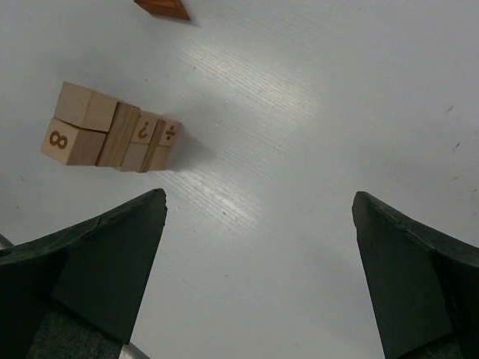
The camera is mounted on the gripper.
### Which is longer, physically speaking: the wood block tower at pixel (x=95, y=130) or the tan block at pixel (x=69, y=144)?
the wood block tower

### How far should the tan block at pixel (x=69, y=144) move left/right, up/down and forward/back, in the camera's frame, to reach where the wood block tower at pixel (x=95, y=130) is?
right 12 mm / up 12 mm / forward 16 mm

